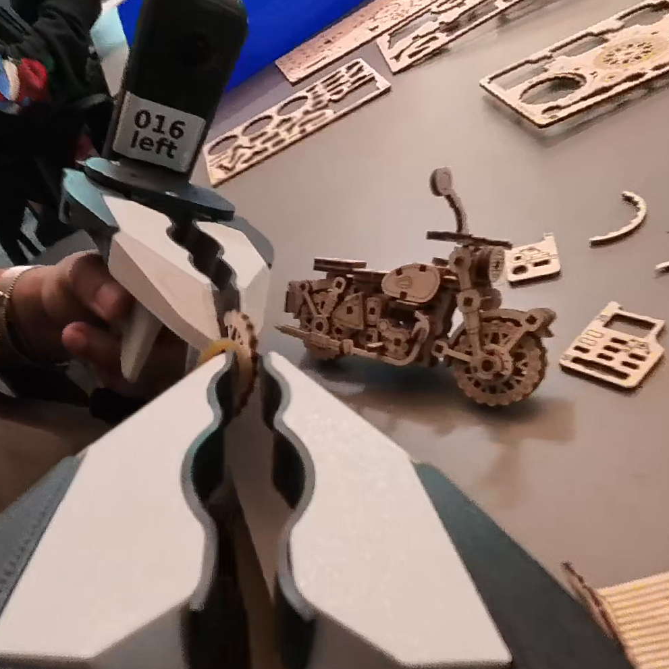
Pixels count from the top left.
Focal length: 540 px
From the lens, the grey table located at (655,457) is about 19.9 cm away.
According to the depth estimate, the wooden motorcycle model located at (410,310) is 24.3 cm from the camera.
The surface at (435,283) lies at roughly 23.2 cm from the camera.
